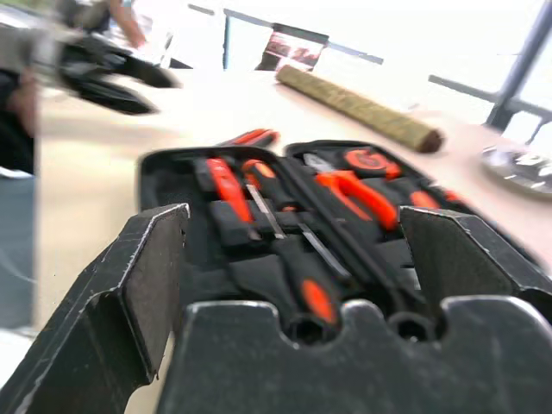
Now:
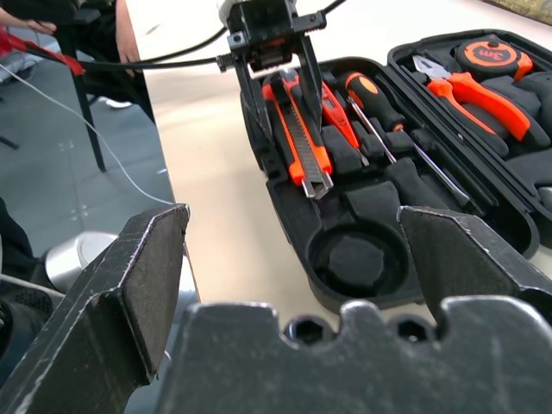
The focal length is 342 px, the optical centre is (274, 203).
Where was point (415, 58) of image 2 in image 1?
[306, 155]
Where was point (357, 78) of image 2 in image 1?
[256, 163]
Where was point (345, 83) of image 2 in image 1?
[244, 167]
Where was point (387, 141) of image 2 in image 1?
[277, 219]
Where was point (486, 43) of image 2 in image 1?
[362, 151]
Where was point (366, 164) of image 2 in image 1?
[255, 238]
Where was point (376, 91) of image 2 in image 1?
[272, 176]
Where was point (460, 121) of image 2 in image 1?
[341, 208]
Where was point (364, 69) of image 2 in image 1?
[262, 157]
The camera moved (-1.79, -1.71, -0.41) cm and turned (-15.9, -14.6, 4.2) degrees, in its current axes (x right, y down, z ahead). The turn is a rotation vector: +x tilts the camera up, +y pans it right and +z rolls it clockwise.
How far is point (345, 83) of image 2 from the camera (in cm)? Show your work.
In image 1: (244, 167)
Lens distortion: small
With the camera's turn undone = (244, 167) rotated by (15.9, 14.6, -4.2) degrees = (327, 63)
Disparity in y = 63 - 83 = -20 px
Pixels from centre = 63 - 203 = -140 px
Depth = (focal length × move down - pixels from centre × move ahead) / disparity = (342 × (-1.71) - (-140) × (-0.41)) / (-20) = (-584.82 - 57.4) / (-20) = -642.22 / (-20) = 32.1 cm
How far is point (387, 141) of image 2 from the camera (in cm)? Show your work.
In image 1: (277, 219)
Lens distortion: small
With the camera's turn undone = (277, 219) rotated by (15.9, 14.6, -4.2) degrees = (366, 117)
Disparity in y = 117 - 141 = -24 px
Pixels from centre = 117 - 203 = -86 px
Depth = (focal length × move down - pixels from centre × move ahead) / disparity = (342 × (-1.71) - (-86) × (-0.41)) / (-24) = (-584.82 - 35.26) / (-24) = -620.08 / (-24) = 25.8 cm
